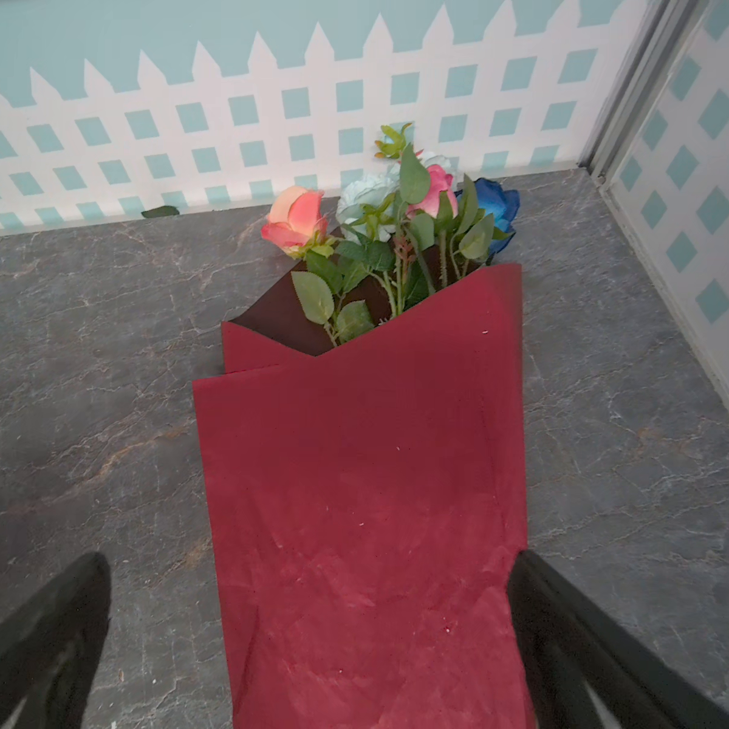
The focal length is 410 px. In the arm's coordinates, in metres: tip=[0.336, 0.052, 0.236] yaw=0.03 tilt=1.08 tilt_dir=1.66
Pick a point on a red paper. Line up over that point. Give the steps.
Red paper: at (364, 446)
Spot straight below the gripper: (343, 627)
Error right in the image: about 0.023 m
Error up in the image: about 0.111 m
Image right, in the arm's axes = (cos(yaw), sin(yaw)) = (cos(0.03), sin(0.03)) = (1.000, 0.030)
Image up, in the arm's axes = (-sin(yaw), cos(yaw)) = (-0.030, 1.000)
Move = error right * image right + error up * image up = 0.023 * (1.000, 0.030) + 0.111 * (-0.030, 1.000) = (0.020, 0.112) m
New position = tip + move = (0.336, 0.052) + (0.020, 0.112) = (0.356, 0.164) m
Length of the move = sqrt(0.020^2 + 0.112^2) = 0.114 m
Already lined up (within 0.02 m)? 0.114 >= 0.02, so no
